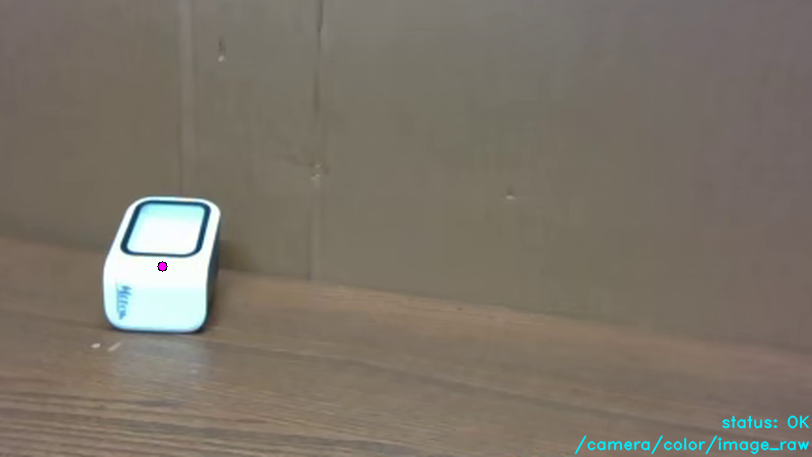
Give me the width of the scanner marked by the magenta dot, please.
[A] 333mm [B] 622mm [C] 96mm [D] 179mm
[C] 96mm
